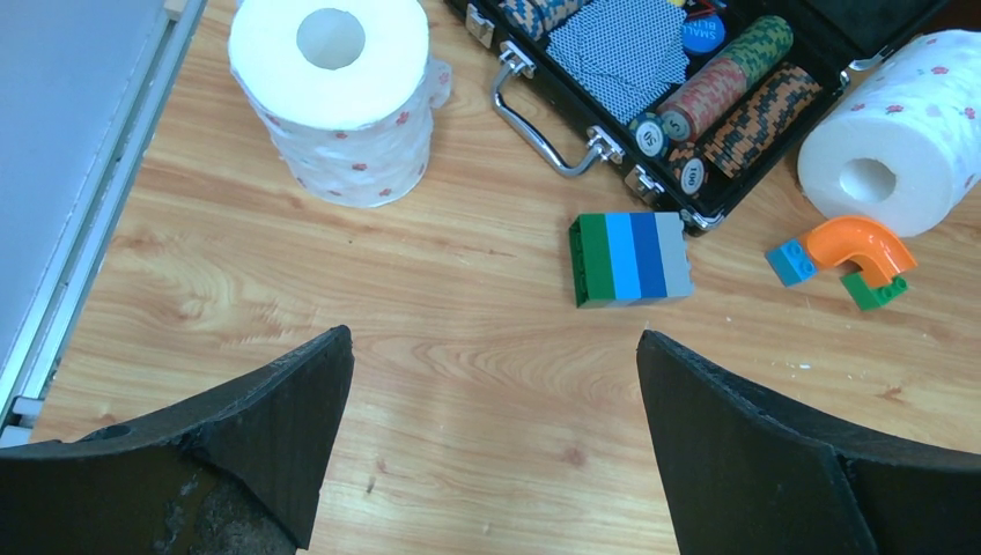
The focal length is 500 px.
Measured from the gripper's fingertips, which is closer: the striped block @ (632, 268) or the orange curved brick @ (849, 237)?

striped block

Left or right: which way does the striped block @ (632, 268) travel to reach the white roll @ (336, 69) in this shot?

left

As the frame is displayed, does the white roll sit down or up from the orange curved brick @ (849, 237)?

up

